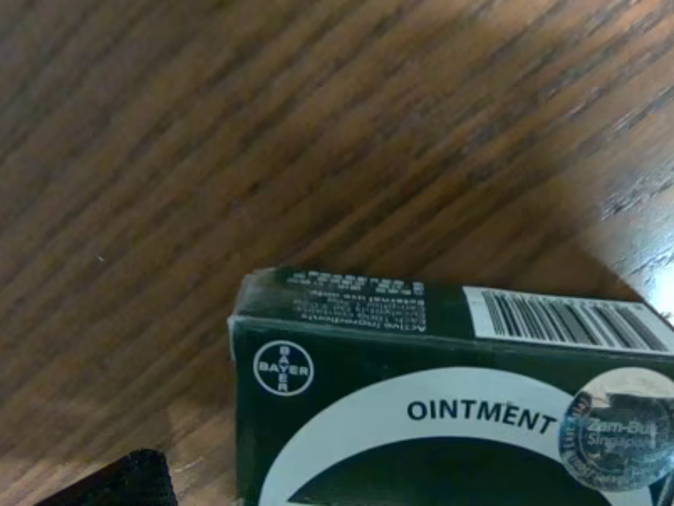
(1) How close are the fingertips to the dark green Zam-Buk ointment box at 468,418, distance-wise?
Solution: ~0.031 metres.
